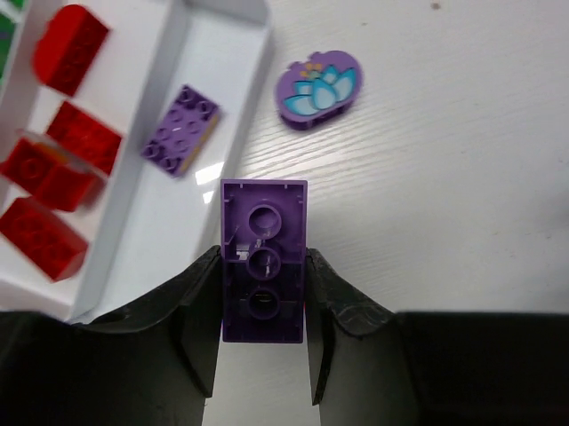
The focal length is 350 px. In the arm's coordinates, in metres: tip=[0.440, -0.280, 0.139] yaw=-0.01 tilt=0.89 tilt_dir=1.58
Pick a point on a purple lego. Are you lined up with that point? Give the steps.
Purple lego: at (263, 212)
Going straight down, the gripper lands at: (265, 255)
Gap right in the image ≈ 0.001 m
Gap up in the image ≈ 0.018 m
Image right, in the arm's axes = (cos(yaw), sin(yaw)) = (cos(-0.01), sin(-0.01)) = (1.000, -0.010)
Image up, in the arm's axes = (-sin(yaw), cos(yaw)) = (0.010, 1.000)
Move = gap right · image right + gap up · image up = 0.001 · (1.000, -0.010) + 0.018 · (0.010, 1.000) = (0.001, 0.018) m
Goal = tip + move = (0.440, -0.280) + (0.001, 0.018) = (0.441, -0.262) m
Distance to move = √(0.001² + 0.018²) = 0.018 m
Lined up (within 0.02 m)? 0.018 < 0.02, so yes
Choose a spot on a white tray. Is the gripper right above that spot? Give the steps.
White tray: at (210, 44)
Going straight down, the gripper lands at: (265, 255)
Gap right in the image ≈ -0.053 m
Gap up in the image ≈ 0.152 m
Image right, in the arm's axes = (cos(yaw), sin(yaw)) = (cos(-0.01), sin(-0.01)) = (1.000, -0.010)
Image up, in the arm's axes = (-sin(yaw), cos(yaw)) = (0.010, 1.000)
Move = gap right · image right + gap up · image up = -0.053 · (1.000, -0.010) + 0.152 · (0.010, 1.000) = (-0.051, 0.153) m
Goal = tip + move = (0.440, -0.280) + (-0.051, 0.153) = (0.389, -0.127) m
Distance to move = √((-0.051)² + 0.153²) = 0.161 m
Lined up (within 0.02 m)? 0.161 ≥ 0.02, so no
